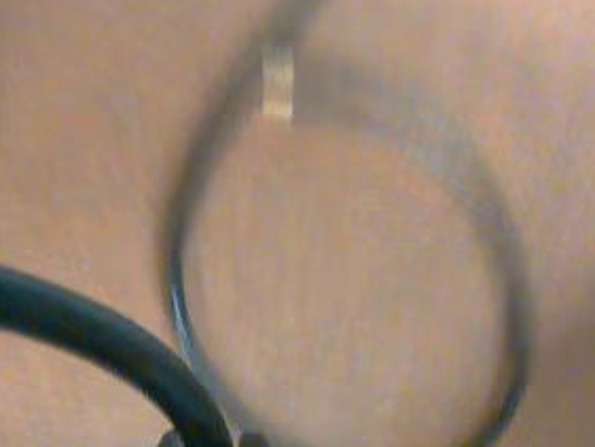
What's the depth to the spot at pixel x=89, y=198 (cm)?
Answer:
24.3cm
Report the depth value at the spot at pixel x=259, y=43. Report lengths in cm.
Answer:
27.4cm
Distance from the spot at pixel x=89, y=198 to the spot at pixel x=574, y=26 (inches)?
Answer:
9.2in
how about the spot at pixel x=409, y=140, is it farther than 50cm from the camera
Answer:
no
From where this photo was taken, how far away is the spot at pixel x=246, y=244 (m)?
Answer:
0.261m
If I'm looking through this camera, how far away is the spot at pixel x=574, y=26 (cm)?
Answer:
32.7cm
